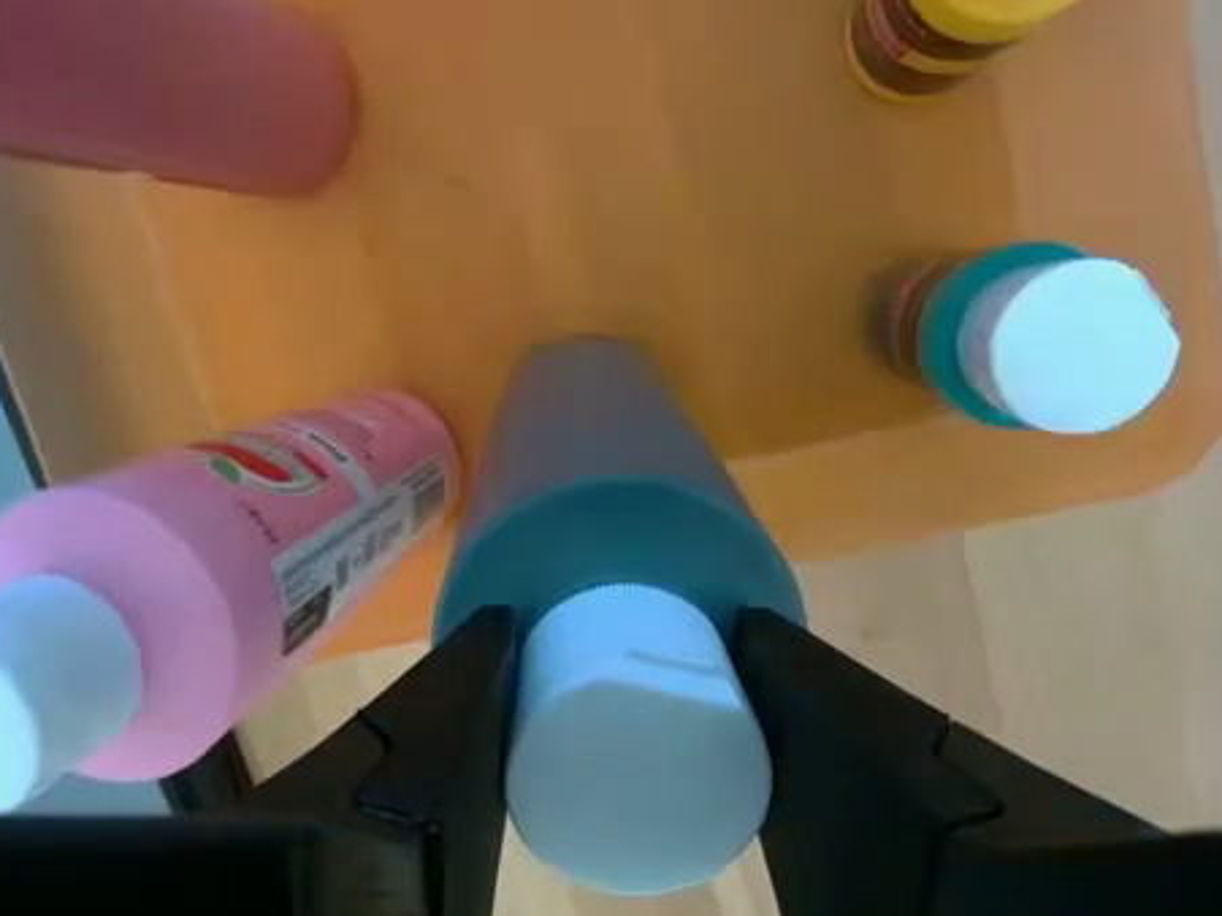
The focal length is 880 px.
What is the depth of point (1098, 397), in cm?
13.5
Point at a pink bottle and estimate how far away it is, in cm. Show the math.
Pixel: (161, 581)
Edges: (119, 470), (206, 747)
Apparent size = √((206 − 119)² + (747 − 470)²) = 290 px
Physical size ≈ 4.6 cm
Distance = focal length × physical size / apparent size = 880 × 4.6 / 290 = 14.0 cm
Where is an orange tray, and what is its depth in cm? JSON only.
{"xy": [635, 174], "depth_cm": 23.4}
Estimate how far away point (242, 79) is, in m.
0.185
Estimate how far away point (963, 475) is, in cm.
23.7
